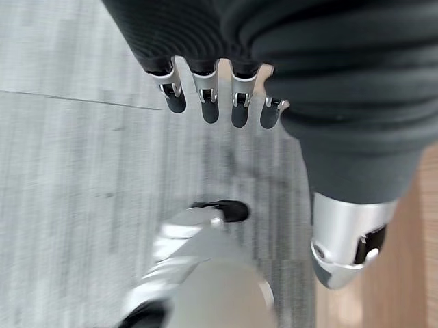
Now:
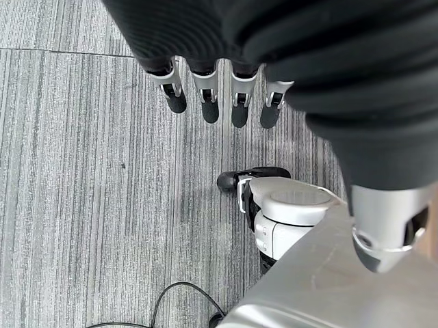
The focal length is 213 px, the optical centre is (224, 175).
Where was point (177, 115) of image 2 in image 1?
[157, 153]
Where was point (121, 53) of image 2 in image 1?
[113, 101]
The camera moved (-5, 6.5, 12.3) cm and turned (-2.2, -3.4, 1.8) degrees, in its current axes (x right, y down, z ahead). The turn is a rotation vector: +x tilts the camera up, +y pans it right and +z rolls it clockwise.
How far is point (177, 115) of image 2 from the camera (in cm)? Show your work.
Match in image 1: (157, 153)
Lens distortion: small
With the camera's turn undone = (157, 153) rotated by (2.2, 3.4, -1.8) degrees = (170, 147)
Shift in y = 147 - 115 = 32 px
Pixels from centre = 147 - 175 = -28 px
Depth = (focal length * move down - pixels from centre * move ahead) / shift = (213 * 6.5 - (-28) * 12.3) / 32 = (1384.5 - (-344.4)) / 32 = 1728.9 / 32 = 54.0 cm
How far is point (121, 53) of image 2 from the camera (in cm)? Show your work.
Match in image 1: (113, 101)
Lens distortion: small
With the camera's turn undone = (113, 101) rotated by (2.2, 3.4, -1.8) degrees = (125, 97)
Shift in y = 97 - 53 = 44 px
Pixels from centre = 97 - 175 = -78 px
Depth = (focal length * move down - pixels from centre * move ahead) / shift = (213 * 6.5 - (-78) * 12.3) / 44 = (1384.5 - (-959.4)) / 44 = 2343.9 / 44 = 53.3 cm
